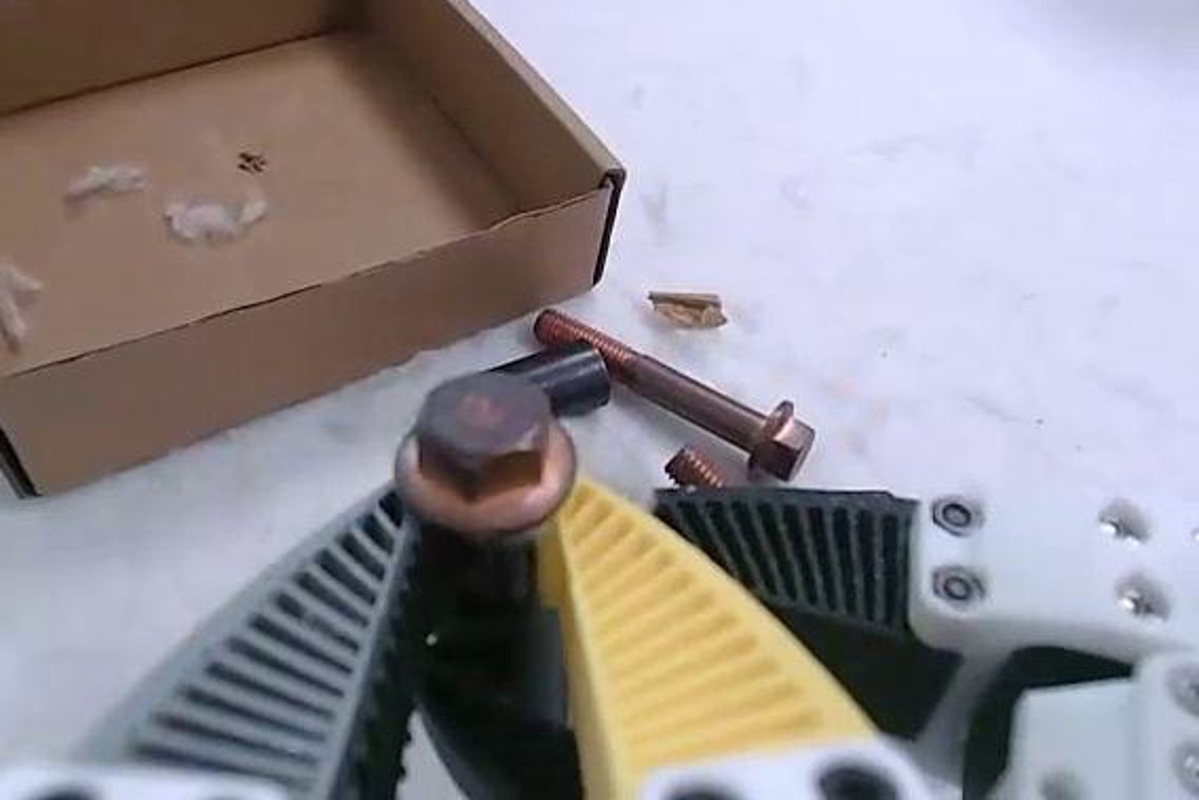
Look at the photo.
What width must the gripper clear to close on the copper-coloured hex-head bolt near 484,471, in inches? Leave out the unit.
0.8

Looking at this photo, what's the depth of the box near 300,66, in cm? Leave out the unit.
38.4

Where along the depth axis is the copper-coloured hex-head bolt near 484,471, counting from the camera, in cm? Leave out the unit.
10.9

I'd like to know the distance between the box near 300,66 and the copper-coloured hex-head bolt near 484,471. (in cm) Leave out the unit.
30.9

